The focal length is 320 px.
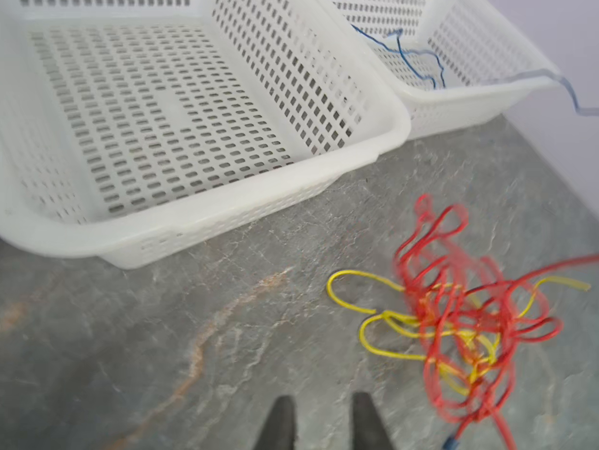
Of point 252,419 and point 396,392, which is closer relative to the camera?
point 252,419

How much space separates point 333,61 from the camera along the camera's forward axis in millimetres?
296

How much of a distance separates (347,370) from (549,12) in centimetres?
63.7

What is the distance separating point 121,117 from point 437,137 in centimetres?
38.6

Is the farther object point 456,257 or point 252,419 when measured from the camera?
point 456,257

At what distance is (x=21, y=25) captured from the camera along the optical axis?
0.319m

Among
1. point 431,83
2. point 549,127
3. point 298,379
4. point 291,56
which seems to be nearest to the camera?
point 298,379

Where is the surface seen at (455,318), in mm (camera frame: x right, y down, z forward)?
(146, 81, 292)

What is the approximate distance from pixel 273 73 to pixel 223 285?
223mm

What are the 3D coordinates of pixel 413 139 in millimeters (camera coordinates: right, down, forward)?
(155, -107, 430)

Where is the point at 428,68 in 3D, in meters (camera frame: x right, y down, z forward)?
(0.220, -0.247, 0.540)

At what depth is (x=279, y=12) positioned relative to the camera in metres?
0.329

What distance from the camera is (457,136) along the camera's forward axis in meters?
0.468

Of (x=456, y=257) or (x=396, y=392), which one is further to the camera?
(x=456, y=257)

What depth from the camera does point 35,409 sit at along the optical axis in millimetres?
188

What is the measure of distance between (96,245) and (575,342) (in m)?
0.440

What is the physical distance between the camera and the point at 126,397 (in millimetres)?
201

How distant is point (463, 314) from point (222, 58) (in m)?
0.366

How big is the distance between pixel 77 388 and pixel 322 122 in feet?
0.886

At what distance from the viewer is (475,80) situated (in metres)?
0.515

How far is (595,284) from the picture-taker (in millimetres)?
390

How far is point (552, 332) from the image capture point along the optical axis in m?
0.325

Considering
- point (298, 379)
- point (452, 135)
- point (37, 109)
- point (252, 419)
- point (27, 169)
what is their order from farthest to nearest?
point (452, 135) → point (37, 109) → point (298, 379) → point (252, 419) → point (27, 169)
